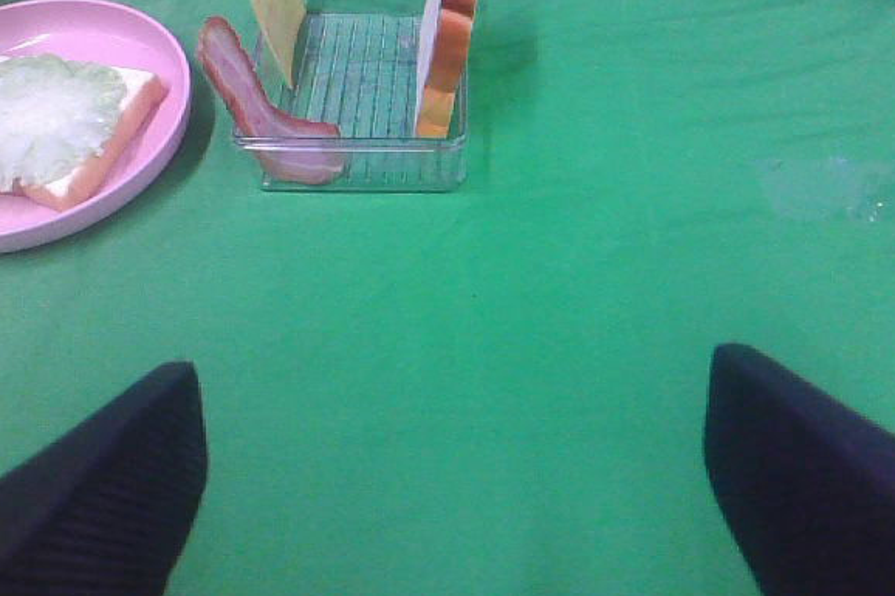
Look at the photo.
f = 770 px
**Suppose the bacon strip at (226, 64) stays put and the gripper edges left from the camera's view. Does the gap between them shrink?**
yes

**Sorting detections by x ascending, would the bacon strip come after or before an object sitting exactly at the image centre?**
before

